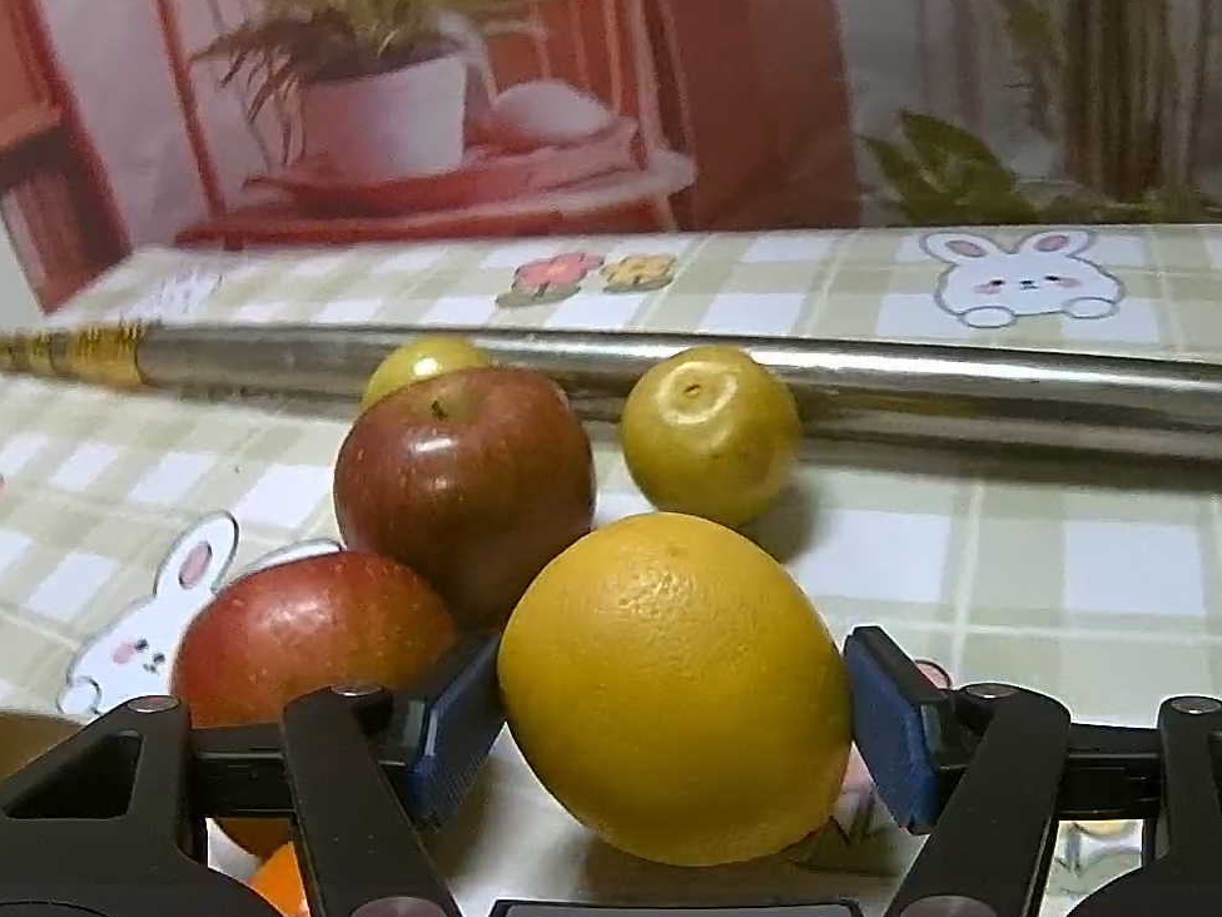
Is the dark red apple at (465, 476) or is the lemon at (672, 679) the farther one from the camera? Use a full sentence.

Between the dark red apple at (465, 476) and the lemon at (672, 679), the object deeper in the scene is the dark red apple.

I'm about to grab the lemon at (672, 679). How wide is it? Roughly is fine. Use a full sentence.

The real-world width of the lemon at (672, 679) is close to 5 cm.

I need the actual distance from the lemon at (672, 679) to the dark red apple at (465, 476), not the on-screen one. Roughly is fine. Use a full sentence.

Between the lemon at (672, 679) and the dark red apple at (465, 476), the distance is 11 cm.

